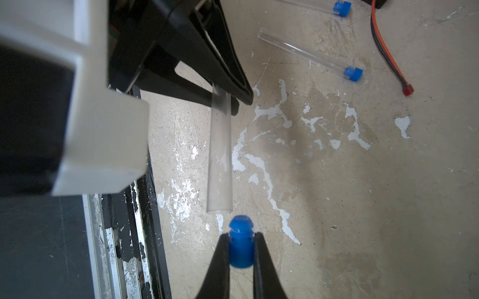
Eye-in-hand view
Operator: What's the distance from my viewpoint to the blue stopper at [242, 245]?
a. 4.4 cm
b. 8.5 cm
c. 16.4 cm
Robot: b
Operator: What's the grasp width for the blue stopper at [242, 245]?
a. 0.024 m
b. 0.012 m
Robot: b
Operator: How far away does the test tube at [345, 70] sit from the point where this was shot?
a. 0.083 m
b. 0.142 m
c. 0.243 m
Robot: c
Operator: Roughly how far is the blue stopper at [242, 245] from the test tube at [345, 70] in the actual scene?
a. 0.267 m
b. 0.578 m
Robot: a
